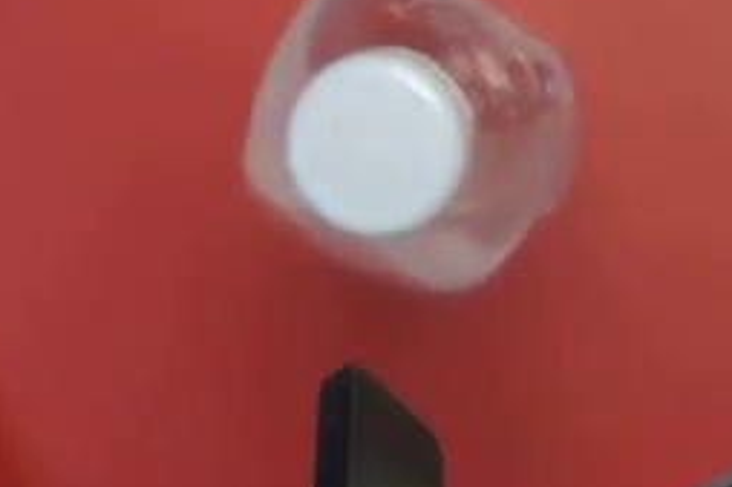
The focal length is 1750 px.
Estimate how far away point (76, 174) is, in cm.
53.4
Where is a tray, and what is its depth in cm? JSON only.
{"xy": [73, 347], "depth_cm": 54.7}
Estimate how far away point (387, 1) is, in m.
0.331
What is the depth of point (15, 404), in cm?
55.2
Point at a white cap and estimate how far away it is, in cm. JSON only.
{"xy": [381, 128], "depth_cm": 30.2}
